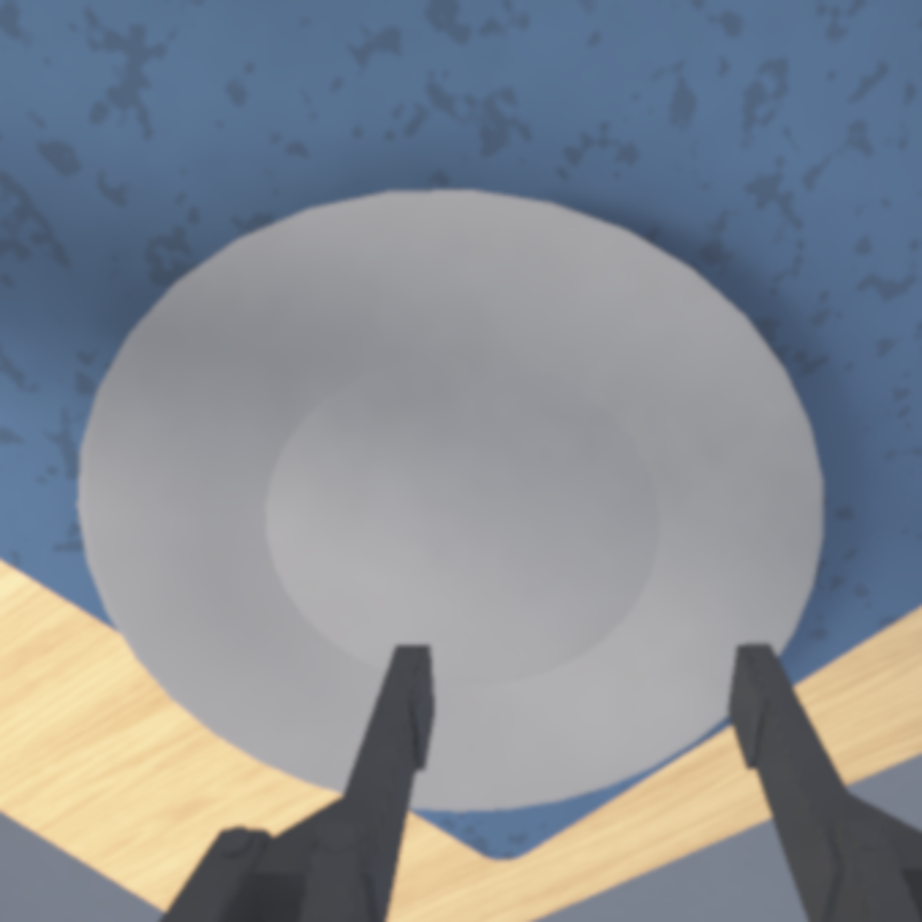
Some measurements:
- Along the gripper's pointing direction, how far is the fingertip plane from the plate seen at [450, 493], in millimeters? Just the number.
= 118
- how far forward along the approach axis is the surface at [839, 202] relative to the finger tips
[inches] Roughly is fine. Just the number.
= 5
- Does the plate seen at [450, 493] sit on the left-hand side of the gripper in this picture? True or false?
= true
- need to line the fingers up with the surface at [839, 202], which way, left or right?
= right
